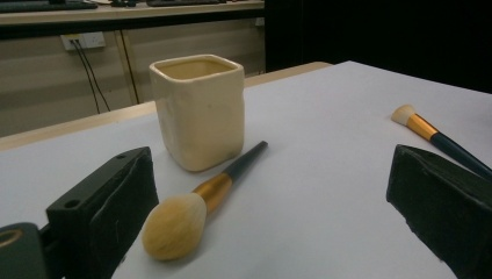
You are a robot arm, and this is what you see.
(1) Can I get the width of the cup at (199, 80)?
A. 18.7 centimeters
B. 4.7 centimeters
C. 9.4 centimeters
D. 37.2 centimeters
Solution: C
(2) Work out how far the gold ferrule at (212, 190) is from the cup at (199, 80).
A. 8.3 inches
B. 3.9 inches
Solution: B
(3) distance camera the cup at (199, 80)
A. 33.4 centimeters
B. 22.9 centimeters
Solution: B
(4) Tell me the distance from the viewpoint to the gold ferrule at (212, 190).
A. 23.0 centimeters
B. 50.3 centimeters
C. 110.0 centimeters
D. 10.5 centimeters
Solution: A
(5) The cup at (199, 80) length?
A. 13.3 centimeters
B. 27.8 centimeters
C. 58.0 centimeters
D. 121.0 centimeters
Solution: A
